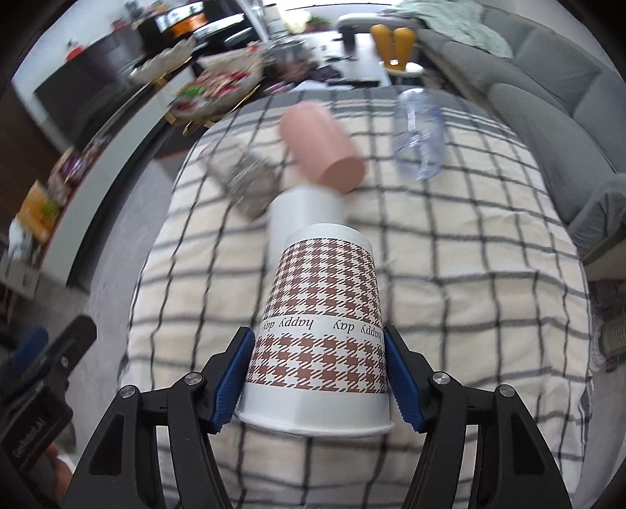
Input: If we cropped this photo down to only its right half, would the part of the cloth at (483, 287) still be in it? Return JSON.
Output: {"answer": "yes"}
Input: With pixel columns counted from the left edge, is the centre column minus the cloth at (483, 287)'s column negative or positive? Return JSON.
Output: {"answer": "negative"}
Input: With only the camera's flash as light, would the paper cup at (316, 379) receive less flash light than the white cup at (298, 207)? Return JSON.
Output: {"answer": "no"}
